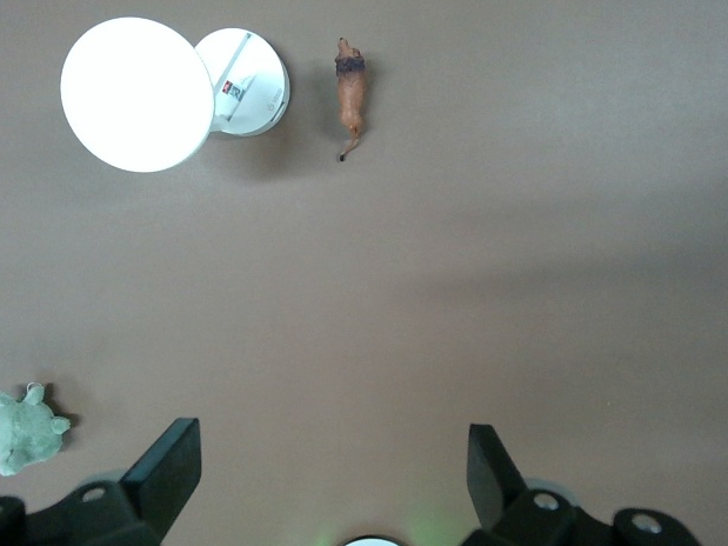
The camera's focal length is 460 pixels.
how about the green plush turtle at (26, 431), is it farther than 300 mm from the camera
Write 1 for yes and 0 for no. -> 1
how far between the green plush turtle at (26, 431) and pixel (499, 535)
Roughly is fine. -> 75 cm
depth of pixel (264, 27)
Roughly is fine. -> 55 cm
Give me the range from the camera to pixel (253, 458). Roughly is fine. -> 68 cm
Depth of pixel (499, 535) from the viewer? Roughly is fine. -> 9 cm
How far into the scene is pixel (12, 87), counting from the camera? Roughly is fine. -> 57 cm
